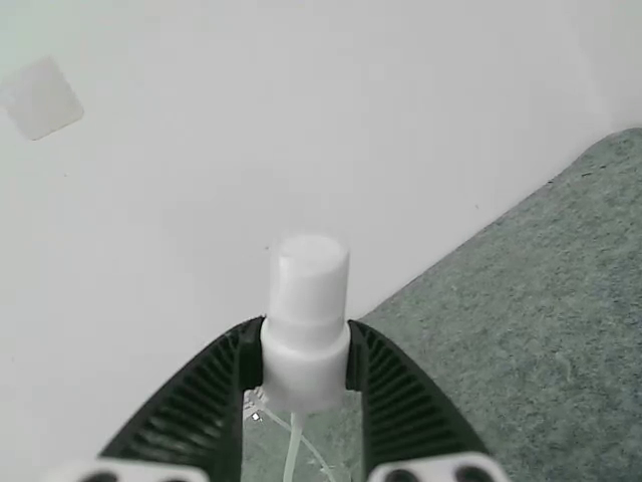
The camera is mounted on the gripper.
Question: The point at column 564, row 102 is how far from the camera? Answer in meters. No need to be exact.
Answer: 0.42 meters

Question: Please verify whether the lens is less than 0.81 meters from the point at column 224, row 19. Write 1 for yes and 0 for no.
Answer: 1

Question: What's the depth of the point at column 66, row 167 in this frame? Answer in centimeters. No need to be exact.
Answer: 36 centimeters

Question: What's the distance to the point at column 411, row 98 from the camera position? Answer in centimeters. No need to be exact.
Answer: 40 centimeters

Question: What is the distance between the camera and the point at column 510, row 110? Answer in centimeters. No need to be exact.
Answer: 42 centimeters

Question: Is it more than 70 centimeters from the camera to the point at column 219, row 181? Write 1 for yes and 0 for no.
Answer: 0

